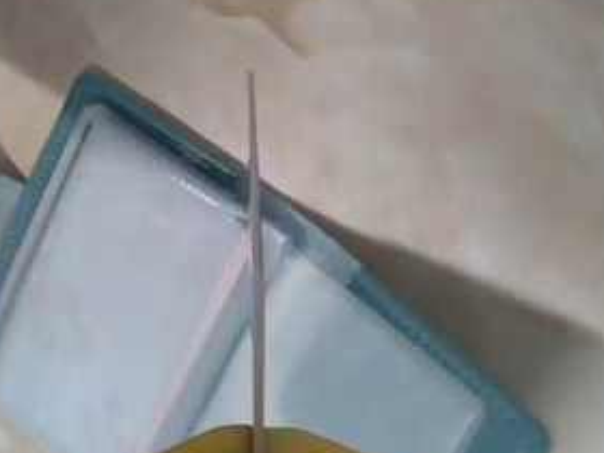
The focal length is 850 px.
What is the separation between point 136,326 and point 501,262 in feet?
0.322

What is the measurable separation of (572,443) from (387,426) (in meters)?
0.043

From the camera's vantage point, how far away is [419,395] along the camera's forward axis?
20.2cm

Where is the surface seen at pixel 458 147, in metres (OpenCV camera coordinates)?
(0.037, -0.019, 0.203)

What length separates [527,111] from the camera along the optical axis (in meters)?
0.195

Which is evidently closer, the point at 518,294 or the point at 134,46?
the point at 518,294

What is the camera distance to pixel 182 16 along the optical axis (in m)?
0.225

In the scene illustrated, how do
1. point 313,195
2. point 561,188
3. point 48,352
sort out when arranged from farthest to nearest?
point 48,352 → point 313,195 → point 561,188

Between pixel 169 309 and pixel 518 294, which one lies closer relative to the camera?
pixel 518 294

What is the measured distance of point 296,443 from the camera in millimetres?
87

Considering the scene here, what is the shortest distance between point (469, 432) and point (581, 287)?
4.1 centimetres

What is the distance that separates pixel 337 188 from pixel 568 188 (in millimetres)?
55

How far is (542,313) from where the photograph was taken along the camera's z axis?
0.202 meters

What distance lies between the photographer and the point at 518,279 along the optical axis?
0.202m

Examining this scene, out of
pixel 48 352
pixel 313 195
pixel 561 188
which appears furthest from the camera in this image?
pixel 48 352

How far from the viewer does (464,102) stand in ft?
0.657

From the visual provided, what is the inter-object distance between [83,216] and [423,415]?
0.105 meters

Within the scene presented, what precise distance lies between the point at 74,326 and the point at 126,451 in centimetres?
3.8

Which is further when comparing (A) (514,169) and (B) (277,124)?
(B) (277,124)

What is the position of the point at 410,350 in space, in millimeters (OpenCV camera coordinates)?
(25, 28, 200)

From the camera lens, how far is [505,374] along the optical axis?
8.16 inches

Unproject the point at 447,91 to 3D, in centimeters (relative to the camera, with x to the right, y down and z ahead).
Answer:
(3.4, -3.2, 20.1)

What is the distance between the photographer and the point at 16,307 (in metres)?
0.250
